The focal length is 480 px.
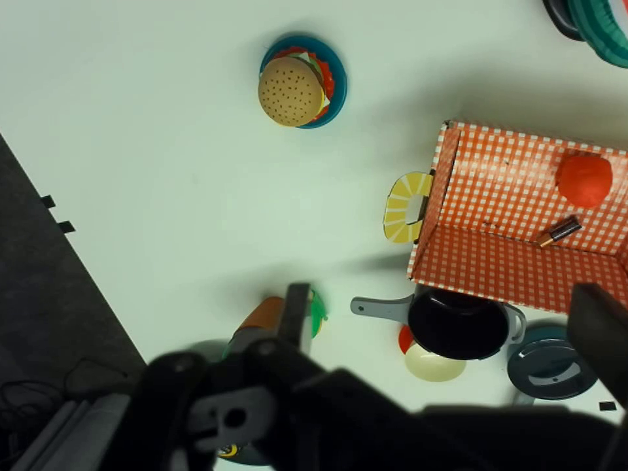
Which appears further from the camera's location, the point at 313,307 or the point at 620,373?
the point at 313,307

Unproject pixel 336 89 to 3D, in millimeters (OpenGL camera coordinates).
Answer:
(25, 159, -521)

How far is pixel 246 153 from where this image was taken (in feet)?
1.971

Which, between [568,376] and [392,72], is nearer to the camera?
[392,72]

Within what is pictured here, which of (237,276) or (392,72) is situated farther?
(237,276)

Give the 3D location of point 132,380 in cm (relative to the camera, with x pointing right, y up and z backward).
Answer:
(-87.3, -70.0, -237.5)

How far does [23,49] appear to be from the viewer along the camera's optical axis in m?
0.601

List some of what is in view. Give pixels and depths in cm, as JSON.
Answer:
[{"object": "dark battery", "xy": [559, 231], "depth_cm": 53.1}, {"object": "toy burger", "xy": [292, 91], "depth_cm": 48.1}]

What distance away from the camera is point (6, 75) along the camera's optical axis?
62.5cm

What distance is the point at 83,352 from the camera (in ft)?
7.690

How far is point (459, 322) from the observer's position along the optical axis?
588 mm

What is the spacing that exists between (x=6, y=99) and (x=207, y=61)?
0.290 meters

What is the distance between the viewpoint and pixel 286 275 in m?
0.686

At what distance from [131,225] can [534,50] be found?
564mm

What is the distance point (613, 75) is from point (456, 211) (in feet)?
0.683

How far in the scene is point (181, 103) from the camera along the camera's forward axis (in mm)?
587

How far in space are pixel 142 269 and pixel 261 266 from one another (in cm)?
19.4

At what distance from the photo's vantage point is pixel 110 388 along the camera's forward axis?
2446 millimetres
